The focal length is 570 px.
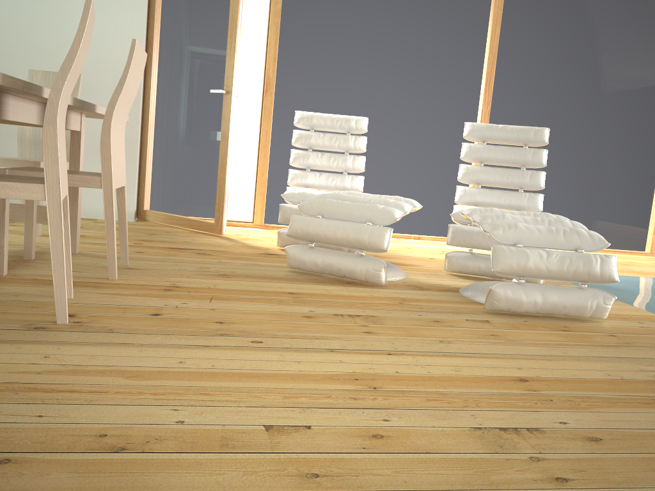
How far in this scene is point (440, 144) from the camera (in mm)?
4920

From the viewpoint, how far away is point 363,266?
2.78 metres

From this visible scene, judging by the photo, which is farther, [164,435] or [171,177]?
[171,177]

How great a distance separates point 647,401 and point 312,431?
1.00 metres

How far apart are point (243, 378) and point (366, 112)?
11.8ft

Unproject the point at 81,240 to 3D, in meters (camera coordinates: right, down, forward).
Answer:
(-1.46, 0.07, 3.36)

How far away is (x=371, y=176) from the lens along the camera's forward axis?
485cm

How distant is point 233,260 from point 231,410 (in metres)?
1.90

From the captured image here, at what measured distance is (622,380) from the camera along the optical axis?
176cm

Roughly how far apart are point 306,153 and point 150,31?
1.53 m

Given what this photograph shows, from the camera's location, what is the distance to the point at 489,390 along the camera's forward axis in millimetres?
1565

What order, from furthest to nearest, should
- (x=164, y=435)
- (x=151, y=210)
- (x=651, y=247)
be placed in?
(x=651, y=247), (x=151, y=210), (x=164, y=435)

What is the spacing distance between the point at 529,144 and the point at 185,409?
327cm

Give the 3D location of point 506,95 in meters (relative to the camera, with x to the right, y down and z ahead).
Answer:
(1.57, -1.17, 4.97)

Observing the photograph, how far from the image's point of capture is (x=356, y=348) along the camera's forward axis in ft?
5.97

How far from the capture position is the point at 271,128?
465cm

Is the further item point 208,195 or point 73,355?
point 208,195

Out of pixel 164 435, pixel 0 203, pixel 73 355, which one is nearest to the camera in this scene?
pixel 164 435

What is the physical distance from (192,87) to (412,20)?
76.3 inches

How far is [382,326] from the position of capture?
211 centimetres

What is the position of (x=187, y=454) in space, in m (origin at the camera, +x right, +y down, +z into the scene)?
(-0.27, 0.43, 1.09)

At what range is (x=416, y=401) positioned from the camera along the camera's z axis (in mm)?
1447

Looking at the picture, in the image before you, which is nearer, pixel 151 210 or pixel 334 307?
pixel 334 307
